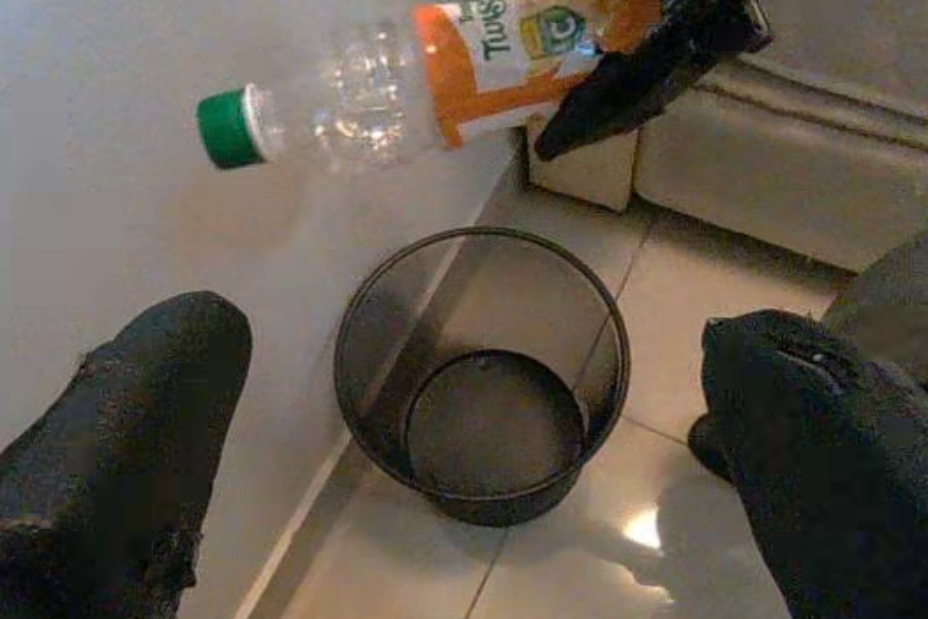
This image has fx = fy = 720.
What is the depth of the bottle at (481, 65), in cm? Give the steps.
True span ≈ 16.7 cm
Edge pixels: (204, 137), (655, 21)
Span in pixels = √((655 − 204)² + (137 − 21)²) = 466 px
Distance = focal length × true span / span in pixels = 720 × 16.7 / 466 = 25.8 cm
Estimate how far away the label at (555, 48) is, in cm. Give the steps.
True span ≈ 7.8 cm
Edge pixels: (429, 79), (655, 24)
Span in pixels = √((655 − 429)² + (79 − 24)²) = 233 px
Distance = focal length × true span / span in pixels = 720 × 7.8 / 233 = 24.1 cm
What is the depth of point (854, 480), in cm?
7.0
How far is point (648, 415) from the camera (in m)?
0.790
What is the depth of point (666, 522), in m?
0.740
